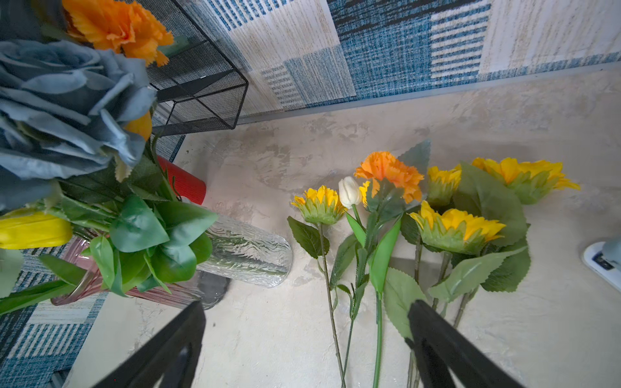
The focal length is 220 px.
To stack the orange carnation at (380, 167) on top of the yellow tulip at (52, 227), which way across the picture must the orange carnation be moved, right or left?

Left

If someone said the yellow tulip at (52, 227) is farther from the camera than the white tulip at (350, 194), would they be wrong or right?

Wrong

Which would a vertical shutter slit moving right-to-left across the frame expose last, the orange carnation or the yellow tulip at (52, 227)?

The yellow tulip

If a ripple spread out evenly in all directions from the camera, which object would it pass second, the white tulip at (350, 194) or the yellow tulip at (52, 227)?

The white tulip

Sweeping upward from the bottom border of the picture, would the yellow tulip at (52, 227) be reached after the orange carnation?

No

